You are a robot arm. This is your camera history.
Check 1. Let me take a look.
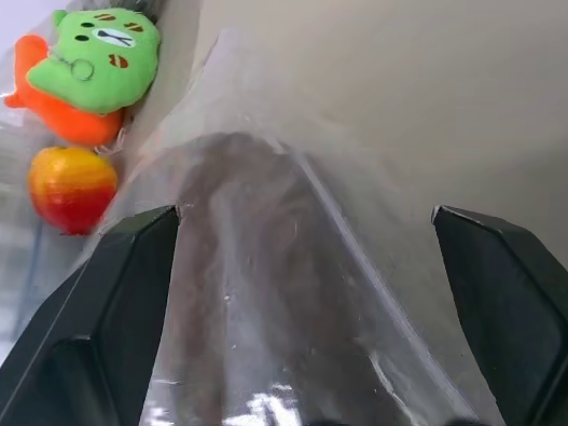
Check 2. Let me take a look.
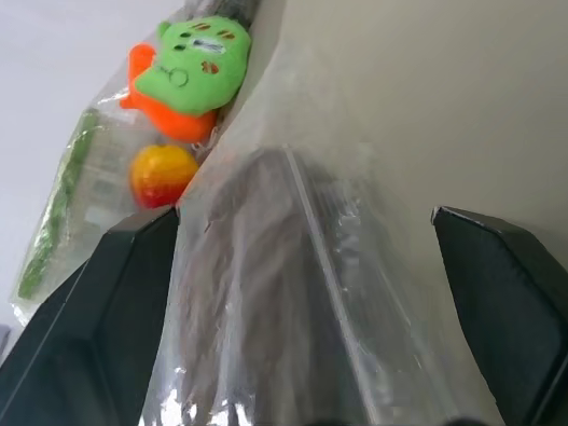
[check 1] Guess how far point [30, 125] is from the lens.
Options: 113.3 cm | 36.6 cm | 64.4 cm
36.6 cm
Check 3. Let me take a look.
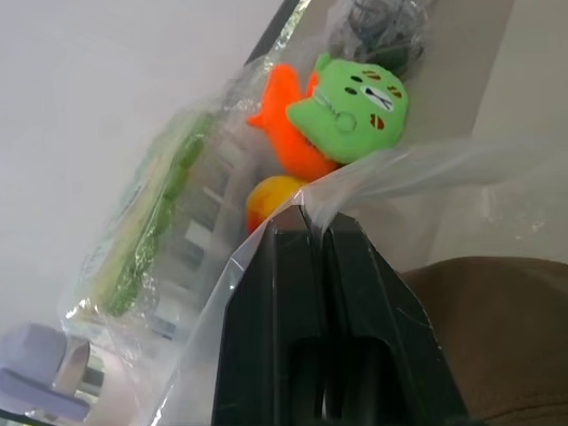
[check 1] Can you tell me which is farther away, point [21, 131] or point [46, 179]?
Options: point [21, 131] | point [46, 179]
point [21, 131]
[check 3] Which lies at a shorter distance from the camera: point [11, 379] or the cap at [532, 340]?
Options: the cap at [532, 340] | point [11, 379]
the cap at [532, 340]
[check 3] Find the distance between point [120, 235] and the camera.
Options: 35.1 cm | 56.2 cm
35.1 cm
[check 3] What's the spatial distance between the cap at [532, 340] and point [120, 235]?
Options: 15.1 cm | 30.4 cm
30.4 cm
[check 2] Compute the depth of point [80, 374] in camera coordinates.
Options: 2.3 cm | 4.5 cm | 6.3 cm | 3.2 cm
6.3 cm
